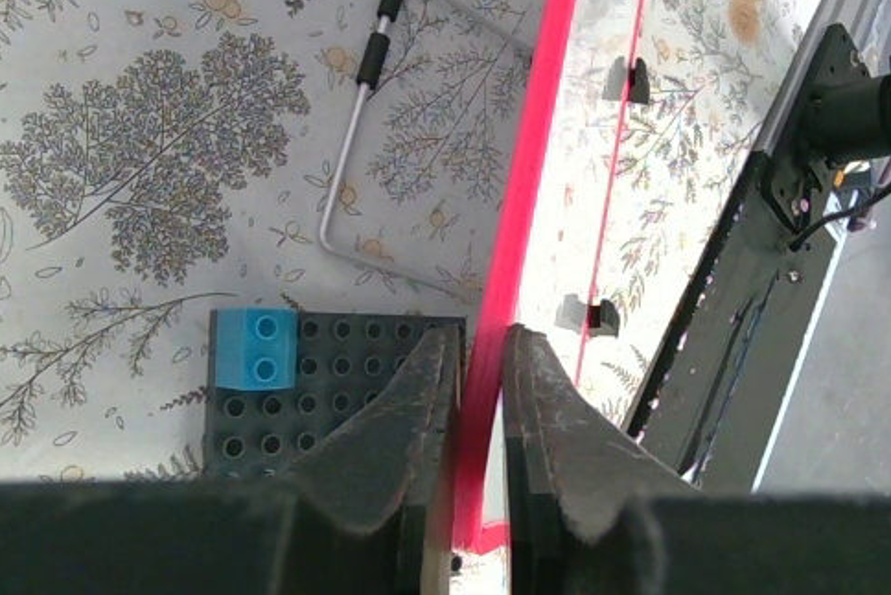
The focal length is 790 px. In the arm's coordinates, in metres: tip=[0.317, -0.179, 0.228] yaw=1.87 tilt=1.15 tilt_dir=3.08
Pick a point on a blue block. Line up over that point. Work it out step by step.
Blue block: pixel (253, 347)
Where the gripper would land: (162, 358)
Gap right in the image: about 0.029 m
Gap up in the image: about 0.005 m
Image right, in the arm's axes = (cos(yaw), sin(yaw)) = (cos(1.87), sin(1.87)) = (-0.295, 0.956)
Image up, in the arm's axes = (-sin(yaw), cos(yaw)) = (-0.956, -0.295)
Move = gap right * image right + gap up * image up = 0.029 * (-0.295, 0.956) + 0.005 * (-0.956, -0.295) = (-0.013, 0.026) m
New position = tip + move = (0.317, -0.179) + (-0.013, 0.026) = (0.304, -0.153) m
Length of the move = sqrt((-0.013)^2 + 0.026^2) = 0.029 m
Lined up before the move (within 0.02 m)? 0.029 >= 0.02, so no
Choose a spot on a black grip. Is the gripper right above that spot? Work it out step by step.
Black grip: pixel (372, 59)
Where the gripper would land: (162, 358)
Gap right in the image: about 0.087 m
Gap up in the image: about 0.145 m
Image right, in the arm's axes = (cos(yaw), sin(yaw)) = (cos(1.87), sin(1.87)) = (-0.295, 0.956)
Image up, in the arm's axes = (-sin(yaw), cos(yaw)) = (-0.956, -0.295)
Move = gap right * image right + gap up * image up = 0.087 * (-0.295, 0.956) + 0.145 * (-0.956, -0.295) = (-0.164, 0.040) m
New position = tip + move = (0.317, -0.179) + (-0.164, 0.040) = (0.153, -0.139) m
Length of the move = sqrt((-0.164)^2 + 0.040^2) = 0.169 m
Lined up (within 0.02 m)? 0.169 >= 0.02, so no
